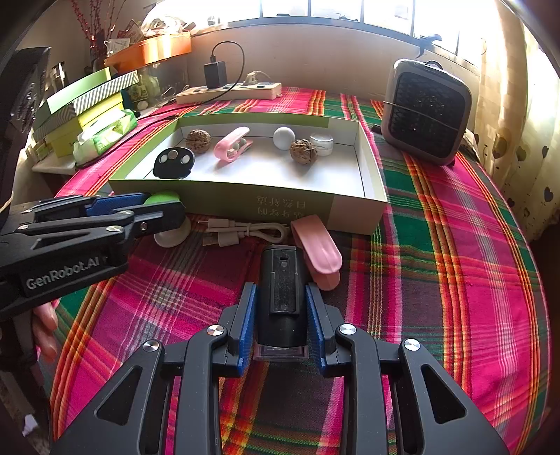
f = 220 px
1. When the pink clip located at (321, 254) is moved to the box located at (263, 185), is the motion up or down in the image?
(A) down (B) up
B
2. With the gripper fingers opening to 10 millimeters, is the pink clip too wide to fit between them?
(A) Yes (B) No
A
